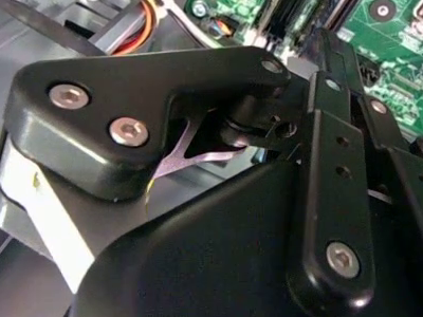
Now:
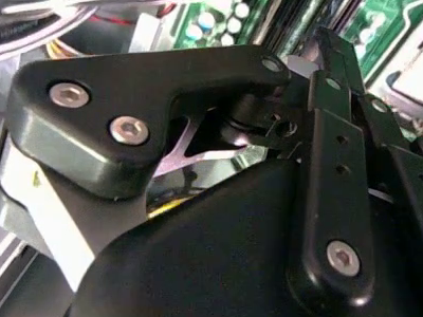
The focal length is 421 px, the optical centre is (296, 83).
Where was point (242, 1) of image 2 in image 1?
out of view
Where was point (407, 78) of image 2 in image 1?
out of view
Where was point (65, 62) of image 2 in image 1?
on the gripper
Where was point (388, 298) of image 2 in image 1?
on the gripper
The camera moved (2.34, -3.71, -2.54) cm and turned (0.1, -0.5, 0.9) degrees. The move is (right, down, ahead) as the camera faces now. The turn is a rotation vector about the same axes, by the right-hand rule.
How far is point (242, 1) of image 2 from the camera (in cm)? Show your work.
In image 1: out of view, so can't triangulate
Estimated depth ≈ 18.4 cm
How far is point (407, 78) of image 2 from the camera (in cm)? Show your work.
In image 1: out of view, so can't triangulate
Estimated depth ≈ 20.0 cm
